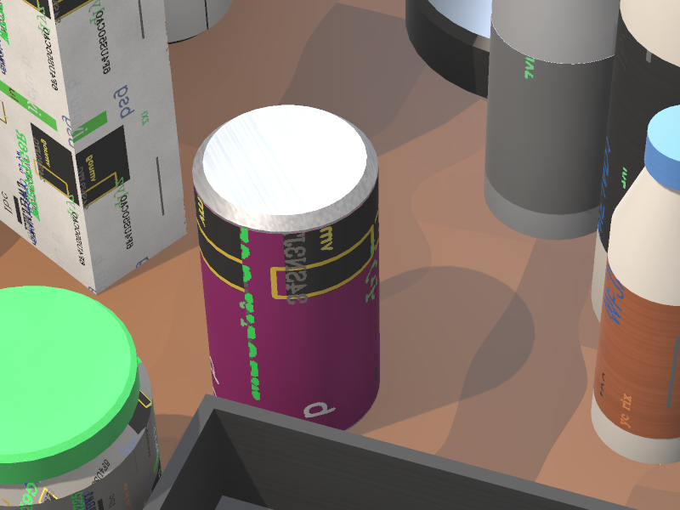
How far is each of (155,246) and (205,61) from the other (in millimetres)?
129

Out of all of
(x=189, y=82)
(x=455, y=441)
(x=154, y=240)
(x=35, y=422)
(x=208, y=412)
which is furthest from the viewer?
(x=189, y=82)

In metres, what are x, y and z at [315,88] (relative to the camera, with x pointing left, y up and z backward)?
(0.011, 0.077, -0.923)

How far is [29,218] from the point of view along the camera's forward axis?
840mm

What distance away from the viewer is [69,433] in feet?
2.15

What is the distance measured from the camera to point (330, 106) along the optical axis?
914 mm

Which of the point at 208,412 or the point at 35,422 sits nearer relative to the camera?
the point at 35,422

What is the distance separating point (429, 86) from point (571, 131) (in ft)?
0.43

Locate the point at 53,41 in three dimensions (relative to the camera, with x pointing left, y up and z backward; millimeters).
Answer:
(105, 79, -739)

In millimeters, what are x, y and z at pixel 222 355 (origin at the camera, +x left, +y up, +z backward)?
(44, -38, -752)

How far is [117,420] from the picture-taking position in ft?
2.18

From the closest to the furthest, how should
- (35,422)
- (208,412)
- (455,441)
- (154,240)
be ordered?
(35,422), (208,412), (455,441), (154,240)

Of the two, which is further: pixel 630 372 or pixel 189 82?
pixel 189 82

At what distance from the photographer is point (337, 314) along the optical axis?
2.376 ft

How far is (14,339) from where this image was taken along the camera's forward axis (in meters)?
0.69

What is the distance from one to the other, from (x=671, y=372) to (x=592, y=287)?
0.326 feet

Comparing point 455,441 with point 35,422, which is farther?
point 455,441

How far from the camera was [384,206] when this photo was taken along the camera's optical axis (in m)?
0.87

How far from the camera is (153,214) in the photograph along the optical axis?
832 millimetres

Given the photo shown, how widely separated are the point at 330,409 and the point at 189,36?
0.25 metres

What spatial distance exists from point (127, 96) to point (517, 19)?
154mm

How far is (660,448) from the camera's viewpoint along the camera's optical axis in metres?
0.76

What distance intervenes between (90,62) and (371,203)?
0.421 ft
